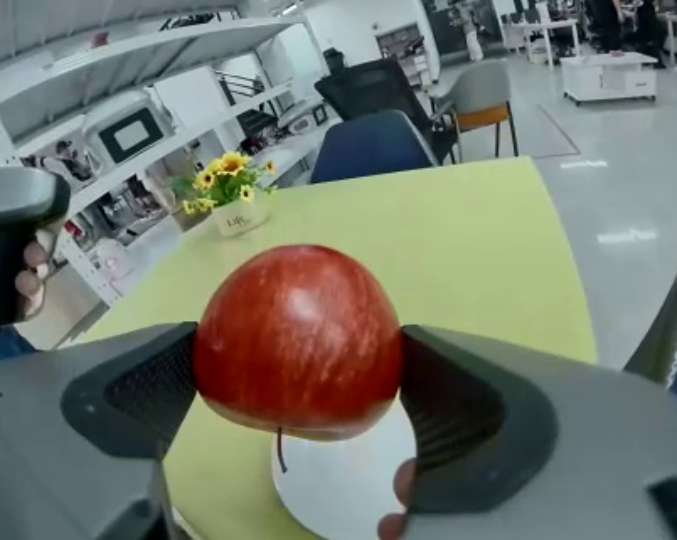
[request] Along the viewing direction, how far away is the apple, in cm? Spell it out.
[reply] Seven centimetres
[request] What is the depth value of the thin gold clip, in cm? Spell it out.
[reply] No thin gold clip in this image
